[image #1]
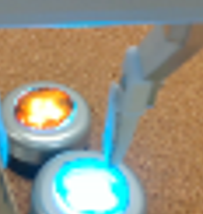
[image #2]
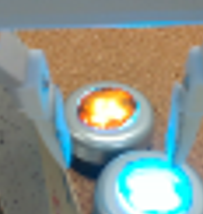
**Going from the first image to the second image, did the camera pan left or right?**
left

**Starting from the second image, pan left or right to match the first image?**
right

